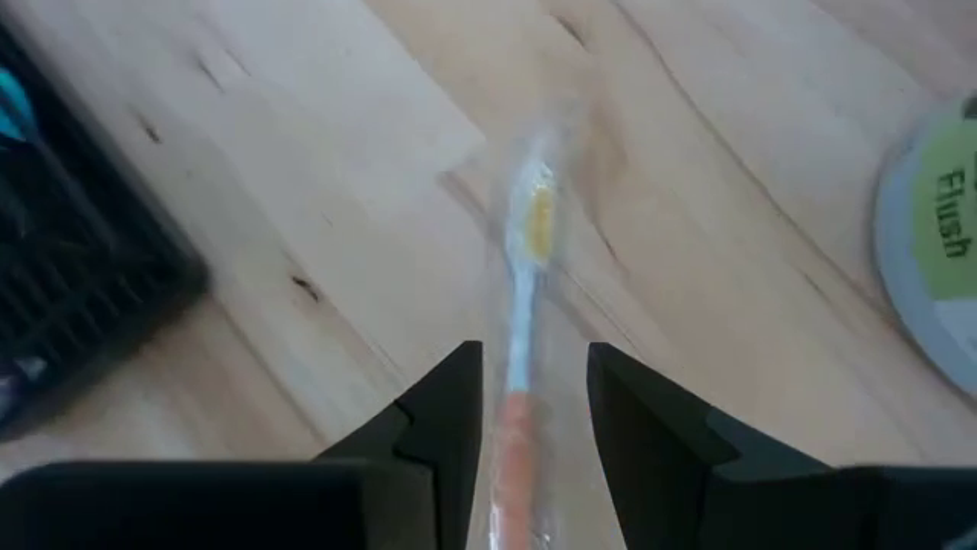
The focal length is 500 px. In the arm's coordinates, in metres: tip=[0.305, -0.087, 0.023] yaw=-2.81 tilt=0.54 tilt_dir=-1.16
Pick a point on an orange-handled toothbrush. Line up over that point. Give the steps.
Orange-handled toothbrush: pixel (519, 330)
Going straight down, the gripper lands at: (530, 361)
Gap right in the image ≈ -0.003 m
Gap up in the image ≈ 0.010 m
Image right, in the arm's axes = (cos(yaw), sin(yaw)) = (cos(-2.81), sin(-2.81)) = (-0.946, -0.326)
Image up, in the arm's axes = (-sin(yaw), cos(yaw)) = (0.326, -0.946)
Move = gap right × image right + gap up × image up = -0.003 × (-0.946, -0.326) + 0.010 × (0.326, -0.946) = (0.006, -0.008) m
Target = tip + move = (0.305, -0.087) + (0.006, -0.008) = (0.311, -0.095) m
Distance to move = √(0.006² + (-0.008)²) = 0.010 m
Lined up already (within 0.02 m)? 0.010 < 0.02, so yes
